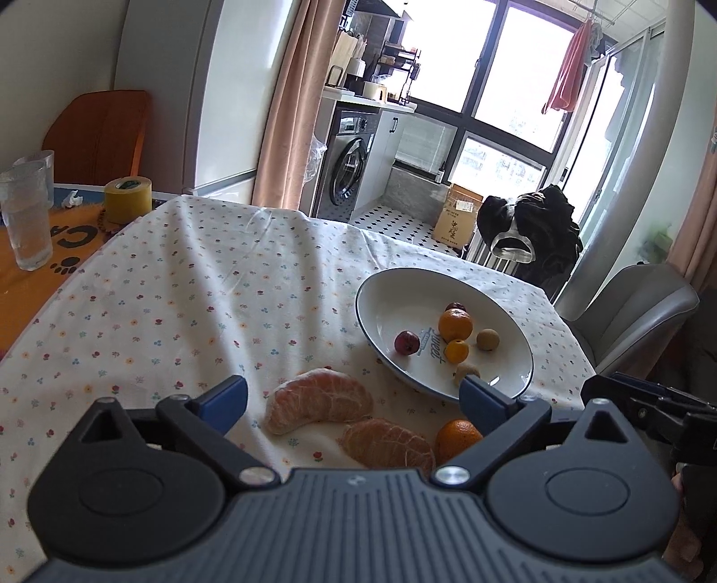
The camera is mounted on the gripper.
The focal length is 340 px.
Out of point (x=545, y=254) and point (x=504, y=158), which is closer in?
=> point (x=545, y=254)
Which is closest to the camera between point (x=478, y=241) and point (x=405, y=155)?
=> point (x=478, y=241)
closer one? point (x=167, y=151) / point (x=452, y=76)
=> point (x=167, y=151)
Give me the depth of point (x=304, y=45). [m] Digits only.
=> 0.93
